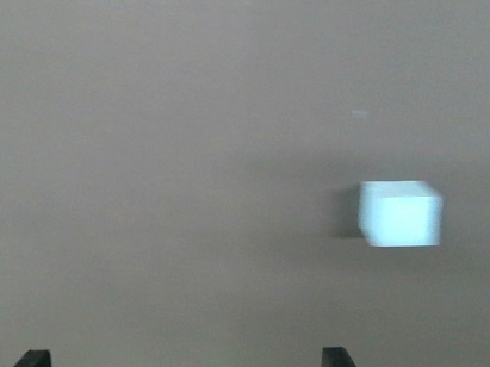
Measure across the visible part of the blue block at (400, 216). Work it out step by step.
True span ≈ 7.6 cm
Edges: (400, 181), (400, 246)
Span in pixels = 246 - 181 = 65 px
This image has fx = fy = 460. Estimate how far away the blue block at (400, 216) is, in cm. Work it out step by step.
Depth = focal length × true span / span in pixels = 460 × 7.6 / 65 = 53.8 cm
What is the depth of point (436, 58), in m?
0.50
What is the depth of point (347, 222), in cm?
56.8
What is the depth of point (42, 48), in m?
0.52
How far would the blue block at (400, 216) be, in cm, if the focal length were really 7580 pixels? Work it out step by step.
Depth = focal length × true span / span in pixels = 7580 × 7.6 / 65 = 886.3 cm
